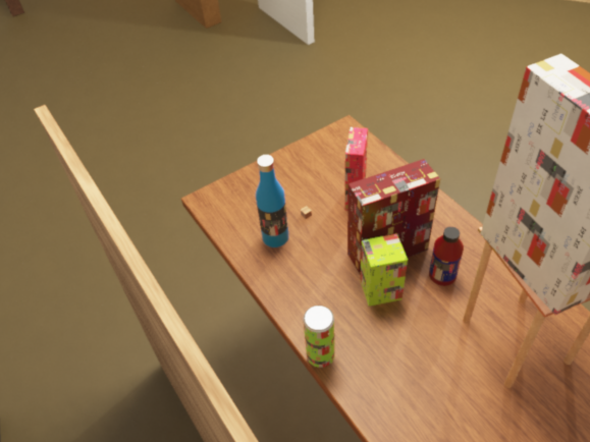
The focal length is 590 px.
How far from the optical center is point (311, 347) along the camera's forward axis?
103.6 centimetres

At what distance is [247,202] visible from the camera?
1.374 m

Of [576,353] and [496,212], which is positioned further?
[576,353]

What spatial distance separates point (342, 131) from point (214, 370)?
82.3 cm

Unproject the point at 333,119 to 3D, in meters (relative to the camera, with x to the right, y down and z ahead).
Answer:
(0.167, -0.437, 2.529)

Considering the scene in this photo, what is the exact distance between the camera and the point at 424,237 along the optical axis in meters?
1.210

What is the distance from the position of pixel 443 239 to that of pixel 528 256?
0.283 metres

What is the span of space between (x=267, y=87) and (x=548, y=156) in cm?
211.0

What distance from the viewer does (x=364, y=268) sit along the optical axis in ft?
3.727

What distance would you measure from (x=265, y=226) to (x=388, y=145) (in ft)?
4.235

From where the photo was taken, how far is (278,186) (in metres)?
1.172

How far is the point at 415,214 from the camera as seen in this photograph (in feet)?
3.735

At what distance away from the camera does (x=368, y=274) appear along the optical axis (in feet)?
3.630

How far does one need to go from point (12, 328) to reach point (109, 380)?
1.366 feet

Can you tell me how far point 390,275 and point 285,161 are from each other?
480 mm

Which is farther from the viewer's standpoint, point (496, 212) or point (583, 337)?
point (583, 337)

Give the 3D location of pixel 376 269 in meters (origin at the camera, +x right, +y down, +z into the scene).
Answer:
(0.149, 0.089, 1.077)

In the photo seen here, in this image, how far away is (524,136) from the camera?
0.750m

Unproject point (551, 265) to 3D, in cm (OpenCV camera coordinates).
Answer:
(34.5, 6.0, 79.5)

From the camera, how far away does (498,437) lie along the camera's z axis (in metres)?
0.984
